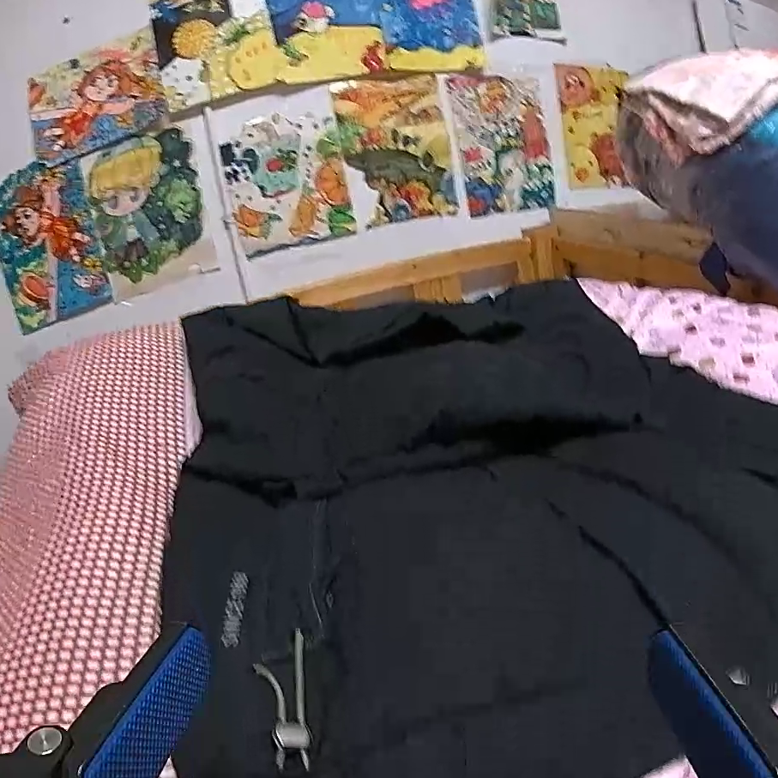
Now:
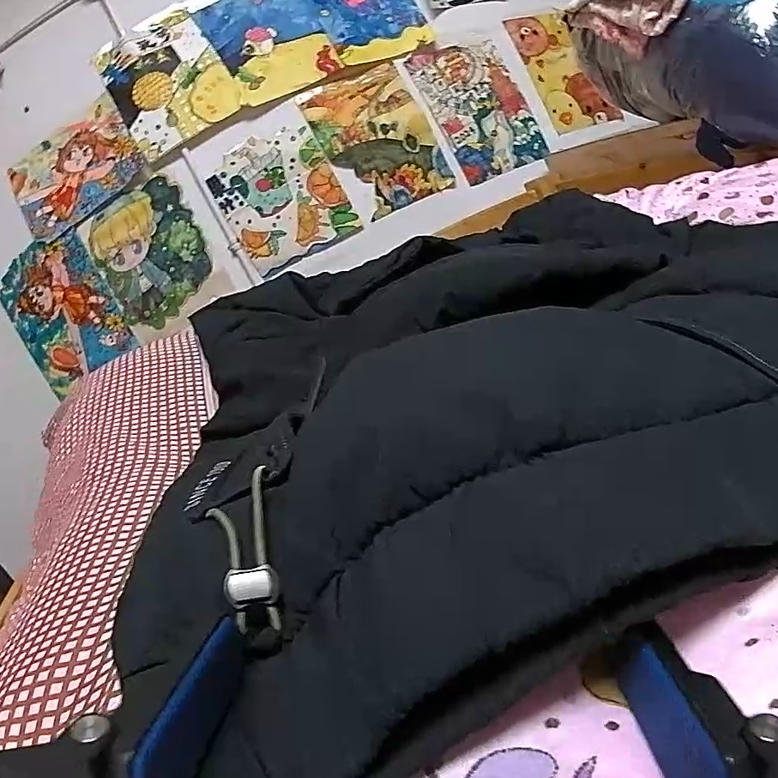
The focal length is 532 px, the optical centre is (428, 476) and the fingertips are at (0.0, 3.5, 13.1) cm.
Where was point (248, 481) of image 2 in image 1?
[290, 646]
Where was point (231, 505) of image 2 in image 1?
[278, 668]
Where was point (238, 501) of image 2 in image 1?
[283, 665]
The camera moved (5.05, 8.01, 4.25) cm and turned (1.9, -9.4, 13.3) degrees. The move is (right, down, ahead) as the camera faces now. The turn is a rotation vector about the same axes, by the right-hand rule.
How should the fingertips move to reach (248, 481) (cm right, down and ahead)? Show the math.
Same point in image 1: (290, 646)
Lens distortion: too large to triangulate
Estimated depth ~ 14.7 cm
Right of the camera ~ -5.2 cm
Down from the camera ~ 0.1 cm
Offset = (right, down, depth) - fingertips = (-5.2, 0.1, 14.7) - (0.0, 3.5, 13.1) = (-5.2, -3.4, 1.6) cm
Is that point where the fingertips would close? no
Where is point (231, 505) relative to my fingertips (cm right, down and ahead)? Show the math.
Same point in image 1: (278, 668)
Lens distortion: too large to triangulate
Estimated depth ~ 14.4 cm
Right of the camera ~ -5.6 cm
Down from the camera ~ 0.8 cm
Offset = (right, down, depth) - fingertips = (-5.6, 0.8, 14.4) - (0.0, 3.5, 13.1) = (-5.6, -2.7, 1.3) cm
Is that point where the fingertips would close? no
